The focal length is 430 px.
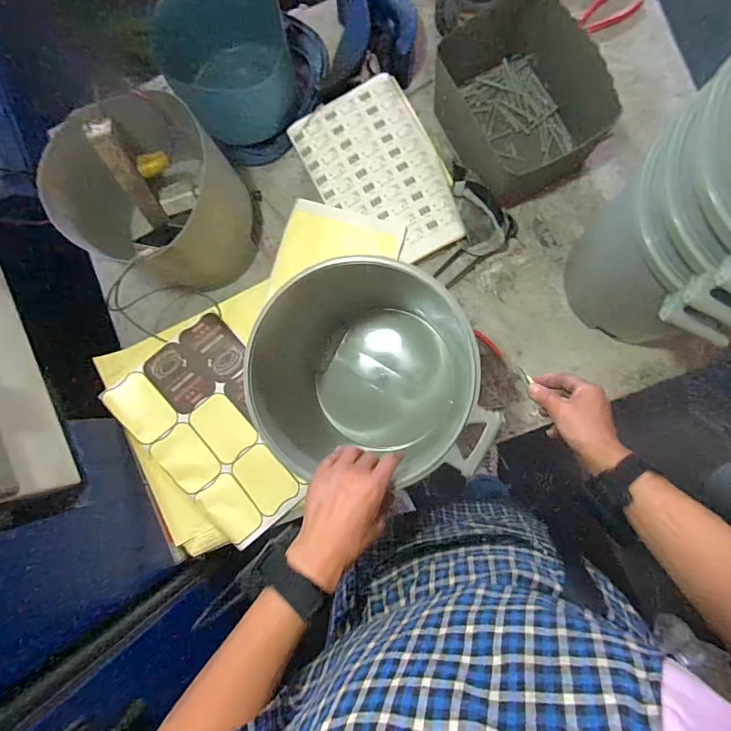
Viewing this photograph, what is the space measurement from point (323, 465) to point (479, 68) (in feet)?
2.30

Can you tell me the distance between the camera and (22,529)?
47.1 centimetres

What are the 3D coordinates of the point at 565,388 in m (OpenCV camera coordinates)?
(0.221, 0.026, 0.470)

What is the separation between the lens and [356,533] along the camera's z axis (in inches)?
14.53

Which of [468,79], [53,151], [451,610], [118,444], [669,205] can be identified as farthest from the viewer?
[468,79]

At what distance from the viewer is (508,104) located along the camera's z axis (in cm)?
71.5

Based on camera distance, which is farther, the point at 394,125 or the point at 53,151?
the point at 394,125

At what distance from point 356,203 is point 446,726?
26.13 inches

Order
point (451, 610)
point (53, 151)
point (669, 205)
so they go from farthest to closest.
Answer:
point (53, 151)
point (669, 205)
point (451, 610)

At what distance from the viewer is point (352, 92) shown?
2.346 feet

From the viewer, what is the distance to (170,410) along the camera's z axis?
27.64 inches

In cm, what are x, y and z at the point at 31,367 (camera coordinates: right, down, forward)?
(-43.1, 0.3, 57.1)

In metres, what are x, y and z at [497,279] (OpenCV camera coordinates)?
(0.216, -0.139, 0.704)

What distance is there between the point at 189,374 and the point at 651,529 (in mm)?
647

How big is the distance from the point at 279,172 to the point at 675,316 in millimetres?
631

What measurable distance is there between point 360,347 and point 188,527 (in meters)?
0.40

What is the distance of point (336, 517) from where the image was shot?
37.3 cm

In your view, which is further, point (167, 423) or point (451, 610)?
point (167, 423)

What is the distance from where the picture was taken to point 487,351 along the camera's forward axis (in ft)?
2.26

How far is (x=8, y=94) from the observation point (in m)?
0.92

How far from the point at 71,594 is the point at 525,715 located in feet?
1.64

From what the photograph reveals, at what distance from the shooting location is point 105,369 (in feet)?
2.33
